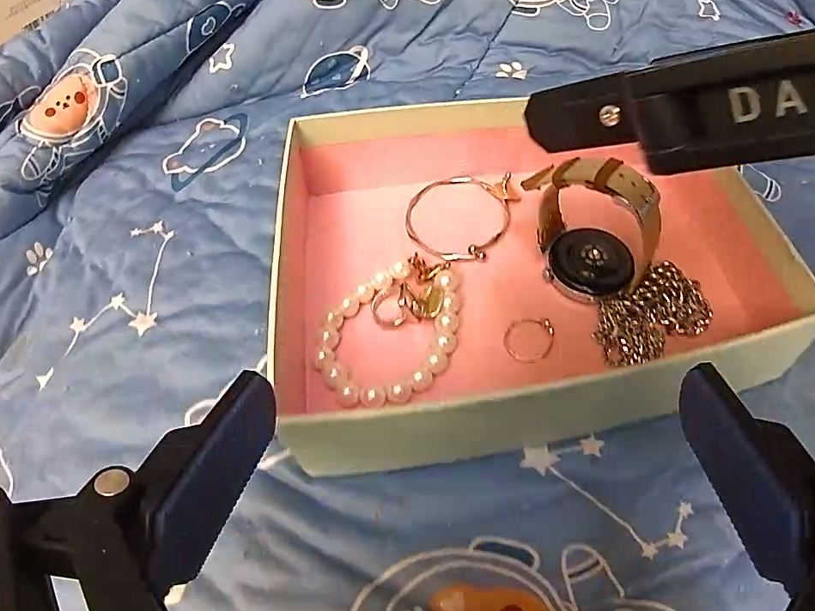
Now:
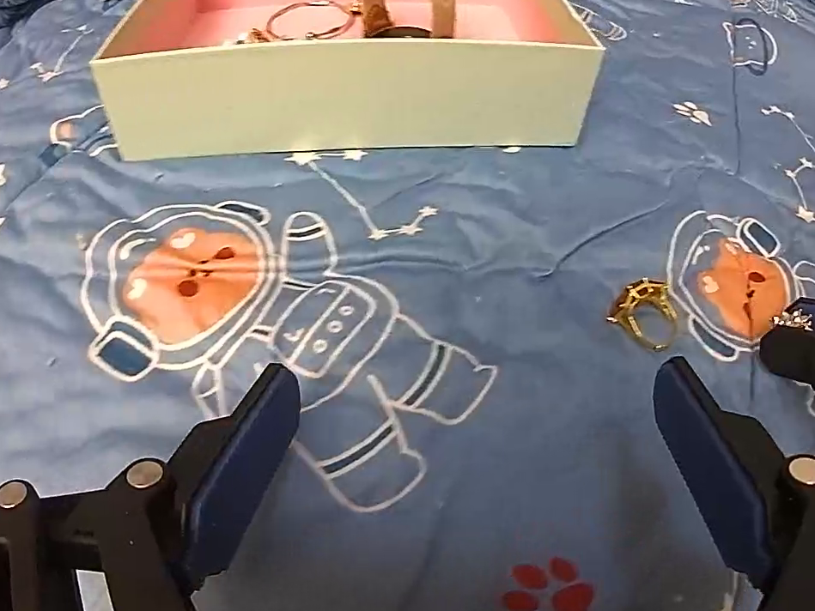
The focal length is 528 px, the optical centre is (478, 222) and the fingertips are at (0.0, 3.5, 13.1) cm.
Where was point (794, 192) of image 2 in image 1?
out of view
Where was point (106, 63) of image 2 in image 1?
[293, 419]
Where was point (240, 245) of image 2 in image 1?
[524, 600]
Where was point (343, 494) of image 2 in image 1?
out of view
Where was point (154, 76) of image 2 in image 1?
[364, 430]
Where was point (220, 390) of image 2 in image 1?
out of view
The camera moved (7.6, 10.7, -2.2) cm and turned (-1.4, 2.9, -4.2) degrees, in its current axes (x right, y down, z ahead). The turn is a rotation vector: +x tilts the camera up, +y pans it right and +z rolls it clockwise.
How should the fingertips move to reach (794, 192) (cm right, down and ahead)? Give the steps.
In image 1: out of view, so can't triangulate
Depth ≈ 23.8 cm
Right of the camera ≈ 16.4 cm
Down from the camera ≈ -1.6 cm
Offset = (right, down, depth) - fingertips = (16.4, -1.6, 23.8) - (0.0, 3.5, 13.1) = (16.4, -5.1, 10.7) cm
Would the fingertips close on that exact spot? no
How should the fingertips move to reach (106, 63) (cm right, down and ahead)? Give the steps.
In image 1: (293, 419)
Lens distortion: too large to triangulate
Depth ≈ 15.2 cm
Right of the camera ≈ -13.7 cm
Down from the camera ≈ -5.8 cm
Offset = (right, down, depth) - fingertips = (-13.7, -5.8, 15.2) - (0.0, 3.5, 13.1) = (-13.7, -9.3, 2.1) cm
Would the fingertips close on that exact spot? no
